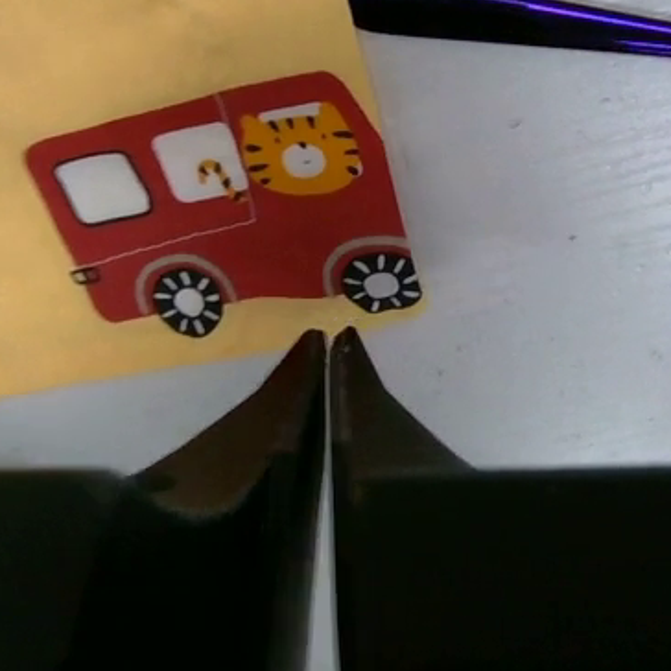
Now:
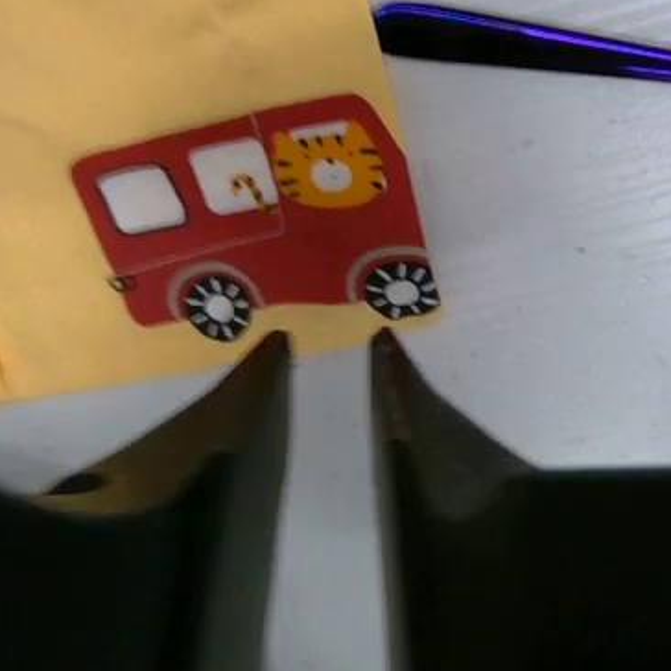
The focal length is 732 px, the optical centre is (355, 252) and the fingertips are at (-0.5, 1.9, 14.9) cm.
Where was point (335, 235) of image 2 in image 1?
[309, 224]
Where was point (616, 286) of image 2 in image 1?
[610, 276]
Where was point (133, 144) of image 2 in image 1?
[91, 129]
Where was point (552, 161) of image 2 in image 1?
[541, 143]
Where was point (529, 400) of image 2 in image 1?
[520, 397]
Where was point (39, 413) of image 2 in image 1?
[4, 412]
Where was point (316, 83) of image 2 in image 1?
[285, 62]
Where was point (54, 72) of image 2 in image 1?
[3, 52]
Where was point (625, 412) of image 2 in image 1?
[621, 407]
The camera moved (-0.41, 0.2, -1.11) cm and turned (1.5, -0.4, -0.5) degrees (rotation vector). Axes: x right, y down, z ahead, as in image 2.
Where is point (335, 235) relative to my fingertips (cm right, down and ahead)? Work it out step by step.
In image 1: (309, 224)
Lens distortion: small
With the camera's turn undone = (309, 224) rotated by (-1.5, 0.4, 0.5) degrees = (314, 243)
Parallax in x = 314 - 335 = -21 px
Pixels from centre = 314 - 355 = -41 px
Depth = (focal length * move right - pixels from centre * move ahead) / parallax = (732 * (-0.41) - (-41) * (-1.11)) / (-21) = (-300.12 - 45.51) / (-21) = -345.63 / (-21) = 16.5 cm
Right of the camera = (x - centre x) * depth / focal length = (335 - 355) * 16.5 / 732 = -0.5 cm
Down from the camera = (y - centre y) * depth / focal length = (235 - 252) * 16.5 / 732 = -0.4 cm
From the fingertips = (right, down, depth) - fingertips = (-0.5, -0.4, 16.5) - (-0.5, 1.9, 14.9) = (0.0, -2.3, 1.6) cm
If I closed now, would that point be between the fingertips? no
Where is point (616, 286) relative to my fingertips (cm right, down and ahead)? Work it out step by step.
In image 1: (610, 276)
Lens distortion: small
With the camera's turn undone = (610, 276) rotated by (-1.5, 0.4, 0.5) degrees = (616, 298)
Parallax in y = 298 - 286 = 12 px
Pixels from centre = 298 - 252 = 46 px
Depth = (focal length * move down - pixels from centre * move ahead) / parallax = (732 * 0.2 - 46 * (-1.11)) / 12 = (146.4 - (-51.06)) / 12 = 197.46 / 12 = 16.5 cm
Right of the camera = (x - centre x) * depth / focal length = (616 - 355) * 16.5 / 732 = 5.9 cm
Down from the camera = (y - centre y) * depth / focal length = (286 - 252) * 16.5 / 732 = 0.8 cm
From the fingertips = (right, down, depth) - fingertips = (5.9, 0.8, 16.5) - (-0.5, 1.9, 14.9) = (6.4, -1.1, 1.6) cm
If I closed now, would that point be between the fingertips? no
